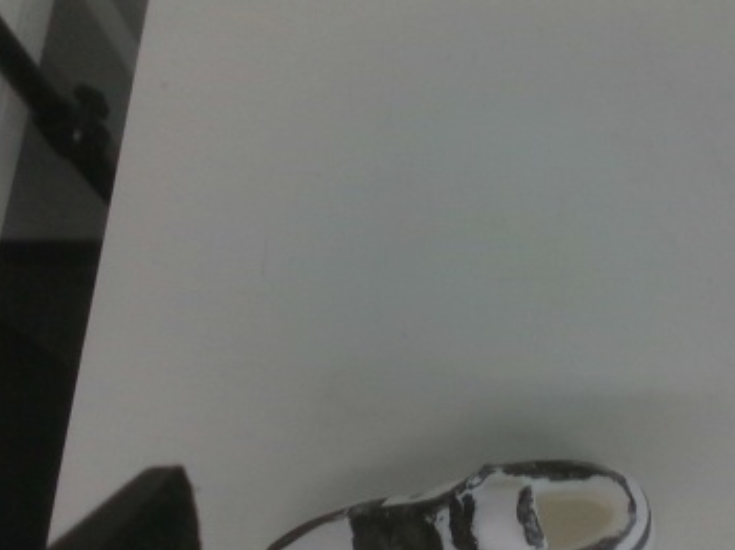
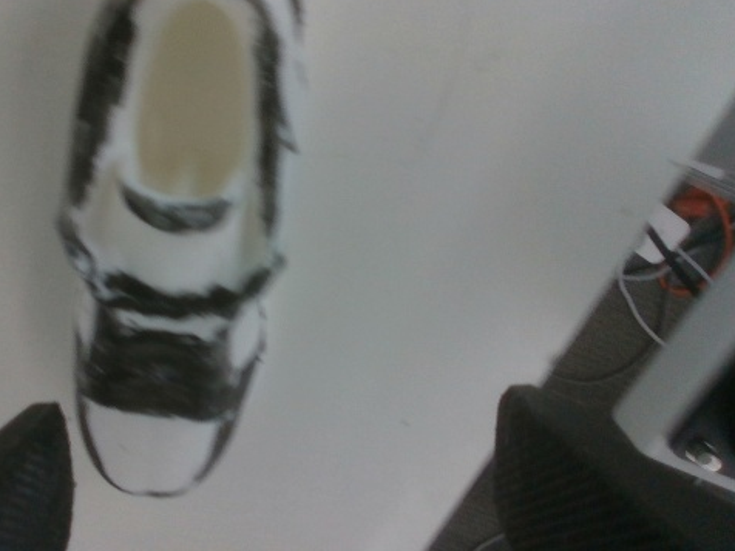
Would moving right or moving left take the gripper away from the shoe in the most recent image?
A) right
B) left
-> A
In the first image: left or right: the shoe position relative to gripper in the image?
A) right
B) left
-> A
